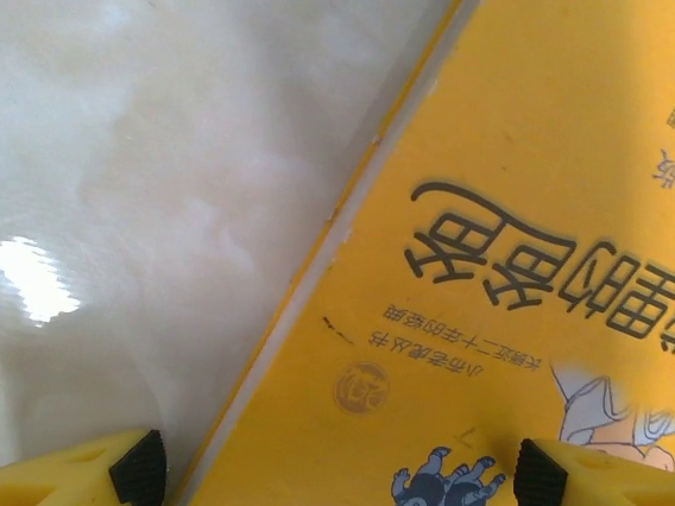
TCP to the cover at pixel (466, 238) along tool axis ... 0.011 m
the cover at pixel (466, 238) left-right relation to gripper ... right
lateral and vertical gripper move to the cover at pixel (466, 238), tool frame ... right by 0.022 m, up by 0.043 m
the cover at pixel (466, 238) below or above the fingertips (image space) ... above
